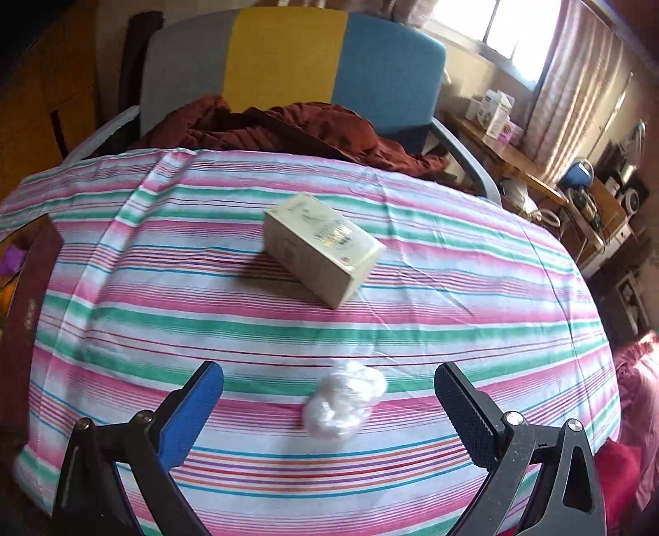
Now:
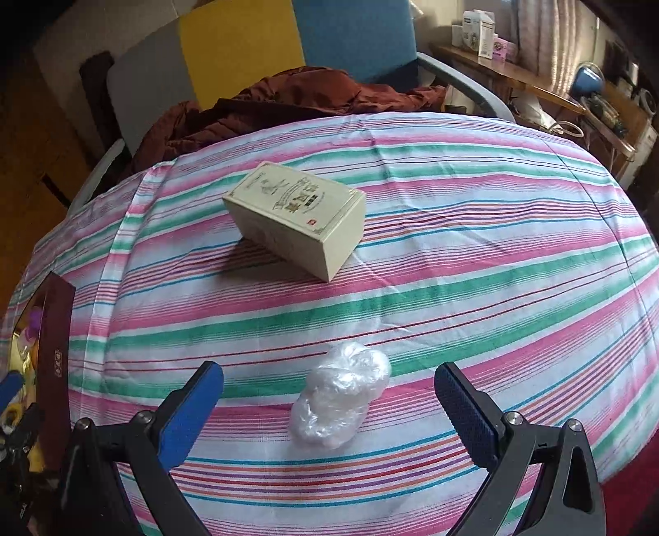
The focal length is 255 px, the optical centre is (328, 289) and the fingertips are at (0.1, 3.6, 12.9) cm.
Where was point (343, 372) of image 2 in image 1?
[357, 380]
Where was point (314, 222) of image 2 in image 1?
[346, 260]
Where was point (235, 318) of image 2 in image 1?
[248, 321]
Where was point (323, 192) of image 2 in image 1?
[355, 236]
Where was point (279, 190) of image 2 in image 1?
[318, 223]
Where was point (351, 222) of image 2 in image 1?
[370, 266]
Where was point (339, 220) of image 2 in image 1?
[364, 263]
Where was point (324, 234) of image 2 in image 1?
[354, 272]
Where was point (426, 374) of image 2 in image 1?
[404, 395]
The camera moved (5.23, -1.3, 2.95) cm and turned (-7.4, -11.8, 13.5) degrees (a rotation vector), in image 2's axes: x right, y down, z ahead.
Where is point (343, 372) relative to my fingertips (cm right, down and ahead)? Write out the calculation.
Match in image 1: (357, 380)
Lens distortion: small
Corrected for the turn = (357, 380) rotated by (7.4, 11.8, -13.5) degrees = (427, 333)
Shift in x = 427 - 343 = 84 px
Pixels from centre = 427 - 328 = 99 px
Depth = (focal length × move right - pixels from centre × move ahead) / shift = (255 × 5.23 - 99 × 2.95) / 84 = (1333.65 - 292.05) / 84 = 1041.6 / 84 = 12.4 cm
Right of the camera ≈ 0.8 cm
Down from the camera ≈ 4.2 cm
From the fingertips = (right, down, depth) - fingertips = (0.8, 4.2, 12.4) - (0.1, 3.6, 12.9) = (0.7, 0.6, -0.5) cm
If I closed now, would that point be between the fingertips? yes
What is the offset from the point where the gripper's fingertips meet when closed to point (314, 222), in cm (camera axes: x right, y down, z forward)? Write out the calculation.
Match in image 1: (346, 260)
Lens distortion: small
Corrected for the turn = (346, 260) rotated by (7.4, 11.8, -13.5) degrees = (389, 214)
Shift in x = 389 - 314 = 75 px
Pixels from centre = 389 - 328 = 61 px
Depth = (focal length × move right - pixels from centre × move ahead) / shift = (255 × 5.23 - 61 × 2.95) / 75 = (1333.65 - 179.95) / 75 = 1153.7 / 75 = 15.4 cm
Right of the camera = (x - centre x) × depth / focal length = (314 - 328) × 15.4 / 255 = -0.8 cm
Down from the camera = (y - centre y) × depth / focal length = (222 - 289) × 15.4 / 255 = -4.0 cm
From the fingertips = (right, down, depth) - fingertips = (-0.8, -4.0, 15.4) - (0.1, 3.6, 12.9) = (-0.9, -7.6, 2.5) cm
If I closed now, would that point be between the fingertips? no
